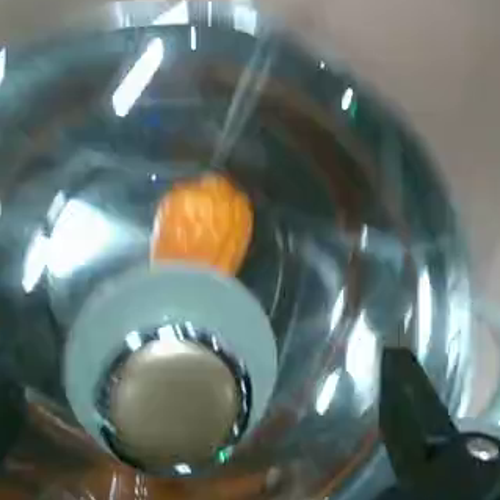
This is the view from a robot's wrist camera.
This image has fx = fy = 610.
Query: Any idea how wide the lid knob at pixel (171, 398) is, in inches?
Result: 1.7 inches
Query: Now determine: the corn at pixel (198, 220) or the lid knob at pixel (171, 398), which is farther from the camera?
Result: the corn
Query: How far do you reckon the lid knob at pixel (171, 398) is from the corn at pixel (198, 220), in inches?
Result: 4.4 inches
